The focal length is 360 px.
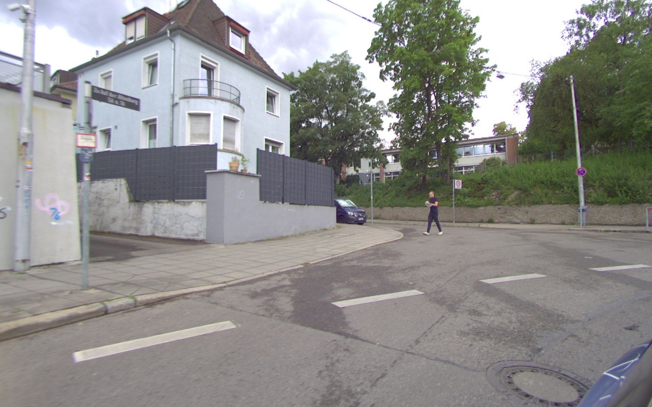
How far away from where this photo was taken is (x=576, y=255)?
881 centimetres

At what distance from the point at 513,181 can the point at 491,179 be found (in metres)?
1.73

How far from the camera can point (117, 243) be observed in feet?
33.7

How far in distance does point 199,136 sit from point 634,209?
2240 centimetres

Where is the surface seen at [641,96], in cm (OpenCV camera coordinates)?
(2000, -652, 2245)

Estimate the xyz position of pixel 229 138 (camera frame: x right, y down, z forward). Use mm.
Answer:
(-4417, -2897, 16333)

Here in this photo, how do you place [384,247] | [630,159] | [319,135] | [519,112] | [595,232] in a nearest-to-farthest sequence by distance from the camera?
[384,247] < [595,232] < [630,159] < [519,112] < [319,135]

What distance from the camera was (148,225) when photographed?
1230cm

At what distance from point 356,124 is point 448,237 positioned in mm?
24914

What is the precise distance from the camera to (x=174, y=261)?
8186 mm

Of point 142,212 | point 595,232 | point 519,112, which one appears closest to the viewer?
point 142,212

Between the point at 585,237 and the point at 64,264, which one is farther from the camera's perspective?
the point at 585,237

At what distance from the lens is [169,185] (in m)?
12.5

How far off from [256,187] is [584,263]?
952 centimetres

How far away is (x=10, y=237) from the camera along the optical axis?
6846mm

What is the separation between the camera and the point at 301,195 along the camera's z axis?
595 inches

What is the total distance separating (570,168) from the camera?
22.7m

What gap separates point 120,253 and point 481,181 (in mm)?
25386

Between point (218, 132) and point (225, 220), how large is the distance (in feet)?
19.2

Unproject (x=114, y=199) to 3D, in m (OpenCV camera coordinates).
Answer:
(-7.68, -0.16, 12.98)

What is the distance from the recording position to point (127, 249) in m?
9.43

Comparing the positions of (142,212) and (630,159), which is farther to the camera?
(630,159)

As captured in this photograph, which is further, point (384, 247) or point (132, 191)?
point (132, 191)
